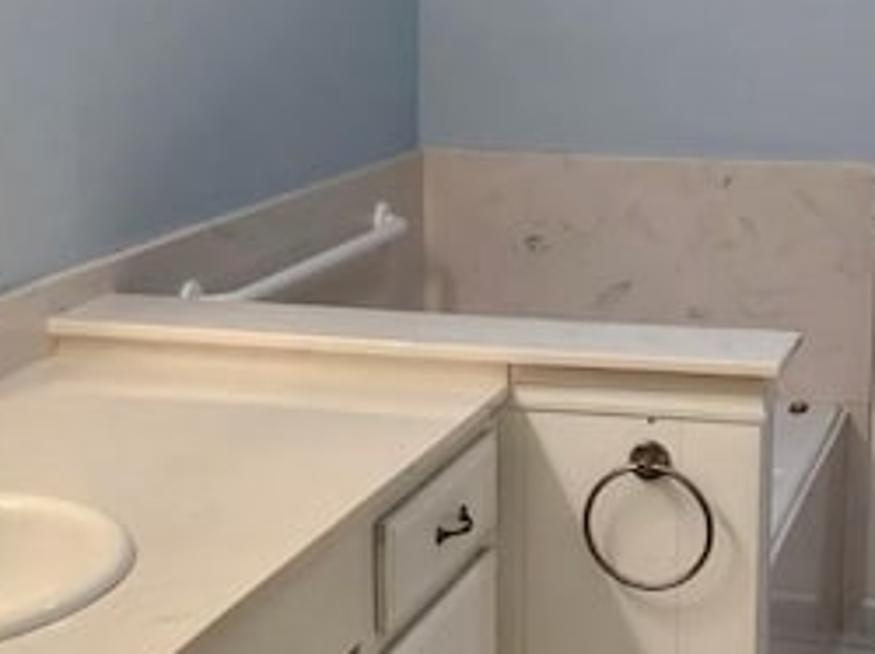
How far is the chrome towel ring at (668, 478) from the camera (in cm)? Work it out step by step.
Opposite edges: (603, 473), (693, 584)
True size ≈ 16.0 cm
Size in pixels = √((693 − 603)² + (584 − 473)²) = 143 px
Focal length ≈ 2100 px
Depth = focal length × true size ÷ size in pixels = 2100 × 16.0 ÷ 143 = 235.0 cm
